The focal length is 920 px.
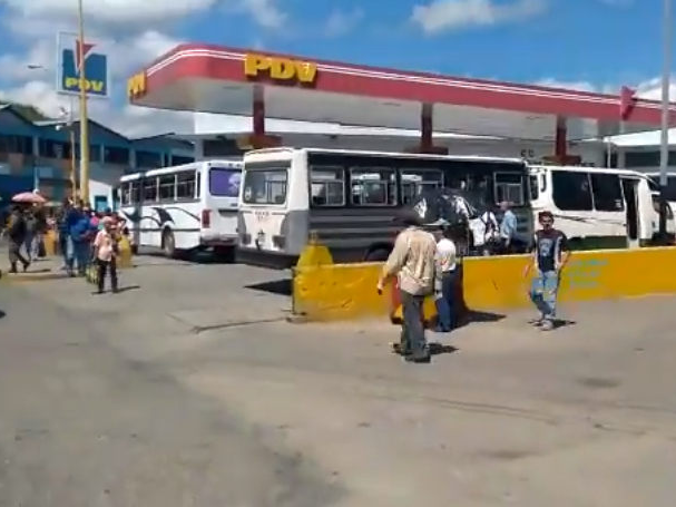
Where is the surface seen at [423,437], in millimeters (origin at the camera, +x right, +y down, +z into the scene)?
(645, 1383, 6894)

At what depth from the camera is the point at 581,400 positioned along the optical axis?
818 cm

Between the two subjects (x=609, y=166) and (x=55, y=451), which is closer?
(x=55, y=451)

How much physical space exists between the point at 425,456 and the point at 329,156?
9866 mm

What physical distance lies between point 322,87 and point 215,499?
58.5 ft

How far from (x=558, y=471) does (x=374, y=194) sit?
10.7 meters

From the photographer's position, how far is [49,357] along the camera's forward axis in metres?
10.4

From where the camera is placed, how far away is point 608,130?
109 ft

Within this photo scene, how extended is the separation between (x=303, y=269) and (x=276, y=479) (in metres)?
6.74

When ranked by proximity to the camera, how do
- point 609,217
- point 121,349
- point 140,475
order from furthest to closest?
point 609,217, point 121,349, point 140,475

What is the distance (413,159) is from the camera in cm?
1699

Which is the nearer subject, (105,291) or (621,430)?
(621,430)

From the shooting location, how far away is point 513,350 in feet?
35.6

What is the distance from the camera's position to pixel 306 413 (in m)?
7.65

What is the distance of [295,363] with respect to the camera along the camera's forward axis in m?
9.95

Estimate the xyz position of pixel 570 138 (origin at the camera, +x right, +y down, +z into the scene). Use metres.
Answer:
(9.58, -4.72, 37.68)

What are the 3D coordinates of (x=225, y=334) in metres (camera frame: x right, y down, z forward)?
(-1.46, 1.05, 11.90)

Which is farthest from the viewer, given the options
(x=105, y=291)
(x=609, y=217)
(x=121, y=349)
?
(x=609, y=217)

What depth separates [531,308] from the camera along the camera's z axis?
14283 millimetres

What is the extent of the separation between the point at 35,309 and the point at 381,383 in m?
7.86

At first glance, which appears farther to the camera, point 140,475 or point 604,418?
point 604,418

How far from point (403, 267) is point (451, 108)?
17674mm

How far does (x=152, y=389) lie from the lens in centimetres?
865
